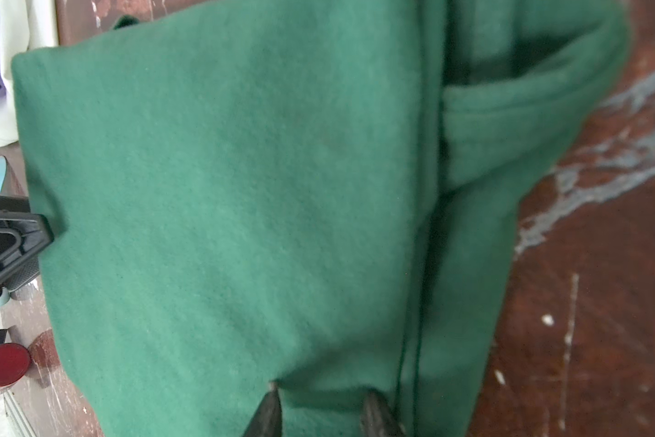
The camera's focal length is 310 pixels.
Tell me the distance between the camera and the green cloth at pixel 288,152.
roughly 0.083 m
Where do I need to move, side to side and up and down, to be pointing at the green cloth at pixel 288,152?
0.007 m to the left, then 0.067 m up
